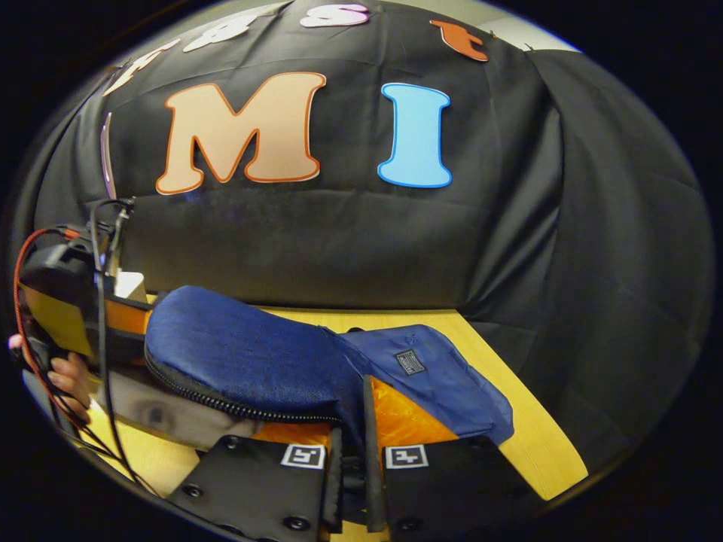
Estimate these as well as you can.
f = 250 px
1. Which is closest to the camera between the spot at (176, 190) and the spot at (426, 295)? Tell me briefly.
The spot at (176, 190) is in front.
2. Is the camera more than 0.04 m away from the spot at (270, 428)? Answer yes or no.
yes
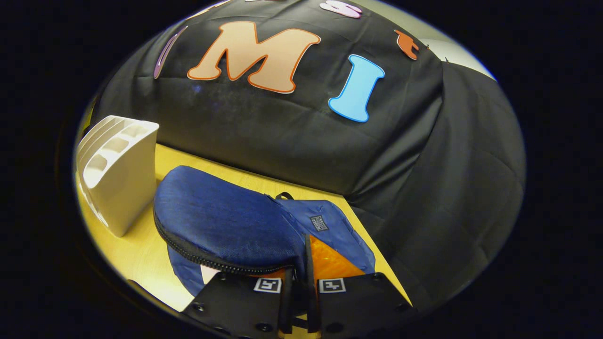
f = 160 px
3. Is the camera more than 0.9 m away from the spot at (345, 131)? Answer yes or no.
no
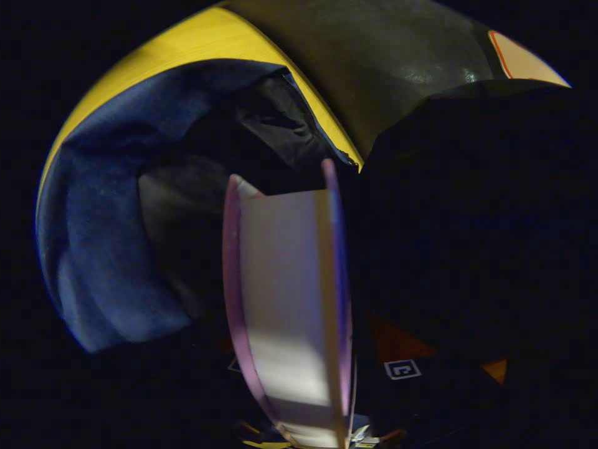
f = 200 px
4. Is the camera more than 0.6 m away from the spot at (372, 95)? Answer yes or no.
no
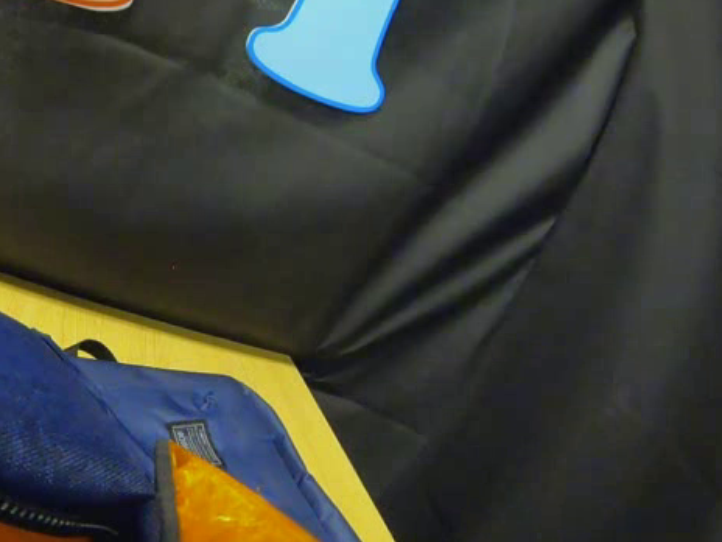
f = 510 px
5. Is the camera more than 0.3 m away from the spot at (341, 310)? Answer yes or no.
yes
